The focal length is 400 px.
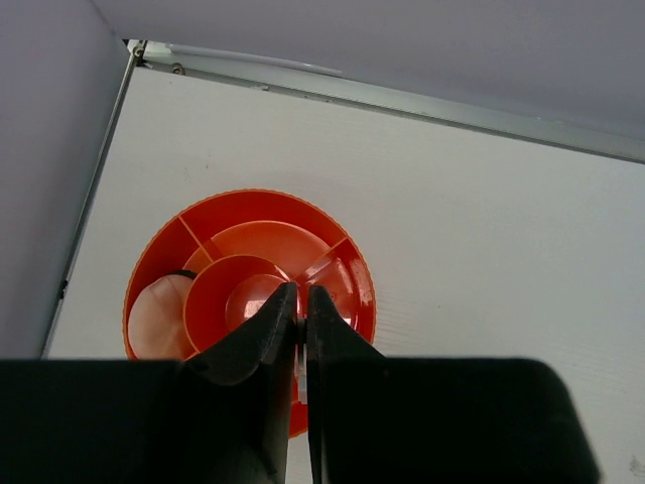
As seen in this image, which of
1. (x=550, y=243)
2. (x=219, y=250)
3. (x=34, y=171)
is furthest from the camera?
(x=550, y=243)

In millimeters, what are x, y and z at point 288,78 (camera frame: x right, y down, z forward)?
(-28, -159, 368)

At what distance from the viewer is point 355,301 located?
0.249 m

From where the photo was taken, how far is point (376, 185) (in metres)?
0.343

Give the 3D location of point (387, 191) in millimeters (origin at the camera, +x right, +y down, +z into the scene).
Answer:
(60, -49, 342)

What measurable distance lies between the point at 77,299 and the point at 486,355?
1.111ft

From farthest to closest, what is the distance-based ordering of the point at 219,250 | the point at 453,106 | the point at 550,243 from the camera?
the point at 453,106, the point at 550,243, the point at 219,250

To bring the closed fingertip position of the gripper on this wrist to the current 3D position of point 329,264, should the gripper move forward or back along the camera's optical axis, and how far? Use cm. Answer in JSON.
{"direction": "forward", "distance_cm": 10.5}

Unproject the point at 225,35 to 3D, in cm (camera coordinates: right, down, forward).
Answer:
(-8.2, -18.7, 34.5)

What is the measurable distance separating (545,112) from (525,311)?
182mm

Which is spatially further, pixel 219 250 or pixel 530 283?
pixel 530 283

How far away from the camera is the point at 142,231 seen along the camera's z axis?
332mm

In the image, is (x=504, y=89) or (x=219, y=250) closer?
(x=219, y=250)

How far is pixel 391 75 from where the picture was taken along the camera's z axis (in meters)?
0.352

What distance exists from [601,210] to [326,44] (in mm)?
279

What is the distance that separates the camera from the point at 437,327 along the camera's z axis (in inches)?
12.66

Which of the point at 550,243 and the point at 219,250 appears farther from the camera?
the point at 550,243

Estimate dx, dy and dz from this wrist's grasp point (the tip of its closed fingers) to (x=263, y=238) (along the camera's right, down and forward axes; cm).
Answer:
(-3.3, -2.4, 12.8)

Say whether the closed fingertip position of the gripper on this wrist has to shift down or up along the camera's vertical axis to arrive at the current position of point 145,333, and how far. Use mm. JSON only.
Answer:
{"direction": "down", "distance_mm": 32}

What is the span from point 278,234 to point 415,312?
0.436ft

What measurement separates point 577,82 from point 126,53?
402mm

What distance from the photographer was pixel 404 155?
348 millimetres

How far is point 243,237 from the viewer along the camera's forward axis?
10.90 inches

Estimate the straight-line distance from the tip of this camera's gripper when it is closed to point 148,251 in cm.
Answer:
12.9

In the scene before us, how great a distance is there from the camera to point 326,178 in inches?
13.51

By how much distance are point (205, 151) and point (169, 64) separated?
0.352 feet

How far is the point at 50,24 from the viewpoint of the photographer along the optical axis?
0.965 ft
